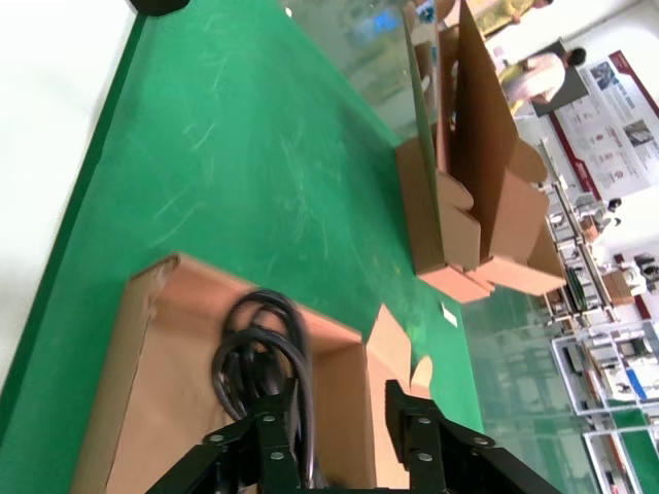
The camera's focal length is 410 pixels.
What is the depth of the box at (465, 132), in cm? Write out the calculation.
Real span ≈ 38.6 cm
Edge pixels: (448, 31), (492, 291)
Apparent span = √((492 - 448)² + (291 - 31)²) = 264 px
Distance = focal length × real span / apparent span = 410 × 38.6 / 264 = 59.9 cm
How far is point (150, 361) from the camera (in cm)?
23.1
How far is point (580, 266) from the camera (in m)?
4.92
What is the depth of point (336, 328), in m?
0.30
